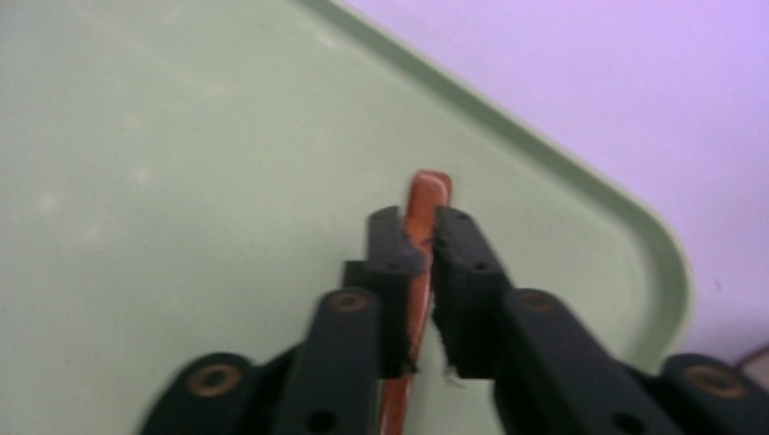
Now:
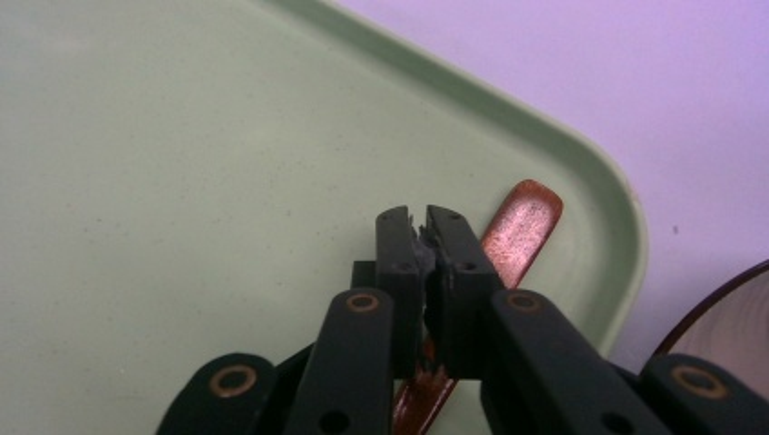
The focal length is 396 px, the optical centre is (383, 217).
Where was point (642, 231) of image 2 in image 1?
[691, 293]
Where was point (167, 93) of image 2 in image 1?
[298, 137]
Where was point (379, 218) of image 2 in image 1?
on the gripper
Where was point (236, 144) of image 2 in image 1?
[356, 187]
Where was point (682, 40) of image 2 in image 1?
[749, 112]
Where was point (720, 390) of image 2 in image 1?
on the gripper
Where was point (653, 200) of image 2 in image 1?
[702, 259]
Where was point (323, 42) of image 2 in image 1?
[429, 99]
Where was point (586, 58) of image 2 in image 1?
[658, 125]
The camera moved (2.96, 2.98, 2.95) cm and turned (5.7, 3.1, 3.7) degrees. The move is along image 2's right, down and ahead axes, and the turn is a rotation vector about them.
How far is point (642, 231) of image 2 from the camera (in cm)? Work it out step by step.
In image 1: (691, 293)
Lens distortion: small
Without the rotation = (691, 293) rotated by (-5.7, -3.1, -3.7) degrees = (669, 312)
Disparity in y = 312 − 231 = 81 px
Pixels from centre = 312 − 217 = 95 px
Depth = (focal length × move down − pixels from centre × move ahead) / disparity = (396 × 2.98 − 95 × 2.95) / 81 = (1180.08 − 280.25) / 81 = 899.83 / 81 = 11.1 cm
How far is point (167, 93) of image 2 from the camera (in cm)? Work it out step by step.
In image 1: (298, 137)
Lens distortion: small
Without the rotation = (298, 137) rotated by (-5.7, -3.1, -3.7) degrees = (273, 183)
Disparity in x = 273 − 167 = 106 px
Pixels from centre = 273 − 383 = -110 px
Depth = (focal length × move right − pixels from centre × move ahead) / disparity = (396 × 2.96 − (-110) × 2.95) / 106 = (1172.16 − (-324.5)) / 106 = 1496.66 / 106 = 14.1 cm
